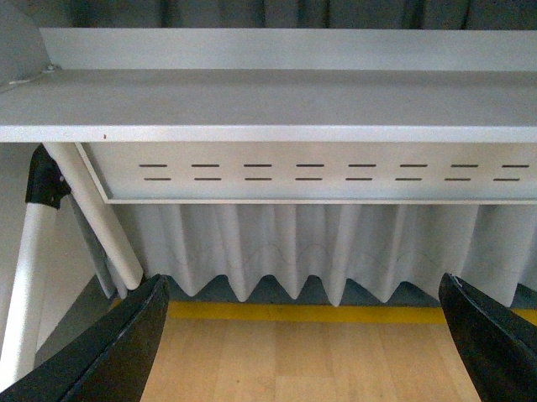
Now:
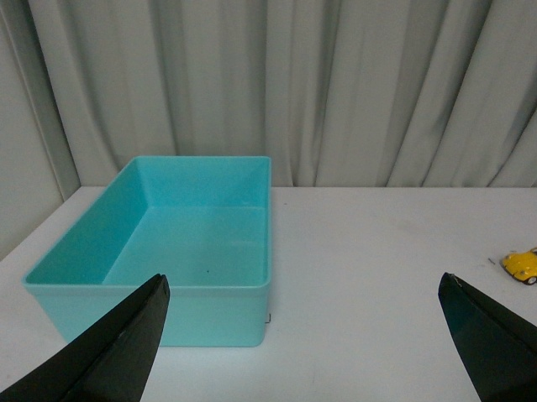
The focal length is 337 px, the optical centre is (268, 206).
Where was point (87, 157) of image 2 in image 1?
hidden
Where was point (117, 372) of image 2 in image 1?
on the gripper
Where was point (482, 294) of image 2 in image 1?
on the gripper
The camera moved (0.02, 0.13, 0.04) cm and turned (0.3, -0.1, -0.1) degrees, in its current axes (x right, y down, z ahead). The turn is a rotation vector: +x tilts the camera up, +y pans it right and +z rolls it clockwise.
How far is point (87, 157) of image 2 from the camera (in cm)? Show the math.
In image 1: hidden, so can't triangulate
Depth by eye ≈ 62.7 cm
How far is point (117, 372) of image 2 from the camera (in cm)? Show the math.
In image 1: it moves with the camera, so can't triangulate
Depth by eye ≈ 7.3 cm
